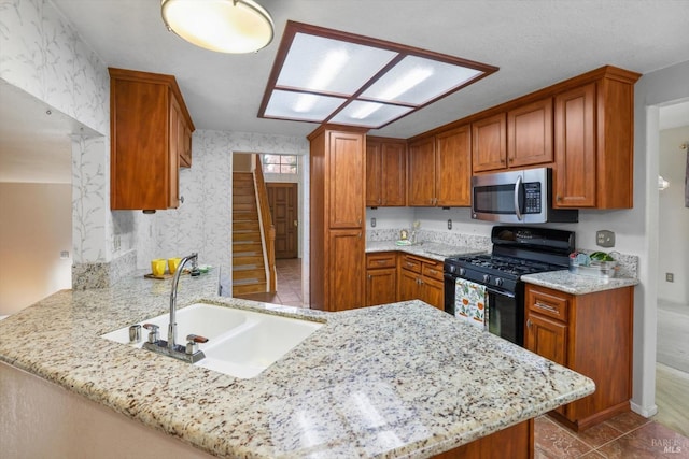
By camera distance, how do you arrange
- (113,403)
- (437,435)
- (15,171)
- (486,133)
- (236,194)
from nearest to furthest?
(437,435), (113,403), (486,133), (15,171), (236,194)

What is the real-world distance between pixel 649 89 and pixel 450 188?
1.74 meters

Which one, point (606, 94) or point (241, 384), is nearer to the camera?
point (241, 384)

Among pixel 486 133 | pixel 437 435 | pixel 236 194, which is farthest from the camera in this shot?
pixel 236 194

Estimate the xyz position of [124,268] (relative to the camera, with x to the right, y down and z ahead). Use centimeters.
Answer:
(-162, 28, 237)

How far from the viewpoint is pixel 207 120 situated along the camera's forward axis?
134 inches

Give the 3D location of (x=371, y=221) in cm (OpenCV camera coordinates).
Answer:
(38, -10, 446)

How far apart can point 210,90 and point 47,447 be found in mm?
2327

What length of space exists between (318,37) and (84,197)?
173cm

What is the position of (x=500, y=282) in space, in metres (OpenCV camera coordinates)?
(1.21, 0.41, 2.52)

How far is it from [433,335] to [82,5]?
2105mm

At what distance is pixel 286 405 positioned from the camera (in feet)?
2.51

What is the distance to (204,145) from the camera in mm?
3865

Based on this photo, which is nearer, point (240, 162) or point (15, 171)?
point (15, 171)

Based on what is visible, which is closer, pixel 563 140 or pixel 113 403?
pixel 113 403

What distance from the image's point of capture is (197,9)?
47.1 inches

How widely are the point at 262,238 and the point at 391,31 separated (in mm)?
4943

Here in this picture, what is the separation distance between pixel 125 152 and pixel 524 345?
312 centimetres

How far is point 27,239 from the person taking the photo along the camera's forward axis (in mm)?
4992

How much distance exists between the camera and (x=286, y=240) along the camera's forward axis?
29.0 feet

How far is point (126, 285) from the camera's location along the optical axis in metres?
2.12

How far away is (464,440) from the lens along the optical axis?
68cm

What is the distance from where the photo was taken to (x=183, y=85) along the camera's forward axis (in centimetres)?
241
